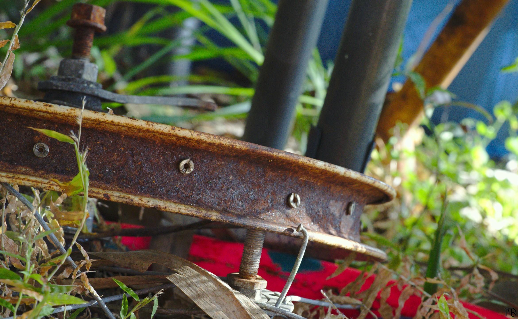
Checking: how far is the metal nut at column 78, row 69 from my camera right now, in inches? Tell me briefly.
The camera is separated from the metal nut at column 78, row 69 by 10.3 inches.

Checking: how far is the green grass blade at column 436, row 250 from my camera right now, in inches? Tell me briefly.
The camera is separated from the green grass blade at column 436, row 250 by 10.8 inches.

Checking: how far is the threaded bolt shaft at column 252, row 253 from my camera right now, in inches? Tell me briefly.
The camera is separated from the threaded bolt shaft at column 252, row 253 by 9.1 inches.

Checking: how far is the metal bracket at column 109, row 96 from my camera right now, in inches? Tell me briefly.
The camera is separated from the metal bracket at column 109, row 96 by 10.0 inches.

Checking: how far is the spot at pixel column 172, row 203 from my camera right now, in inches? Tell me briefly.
The camera is separated from the spot at pixel column 172, row 203 by 8.3 inches.

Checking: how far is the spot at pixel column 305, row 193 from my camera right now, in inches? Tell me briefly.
The camera is separated from the spot at pixel column 305, row 193 by 9.0 inches.

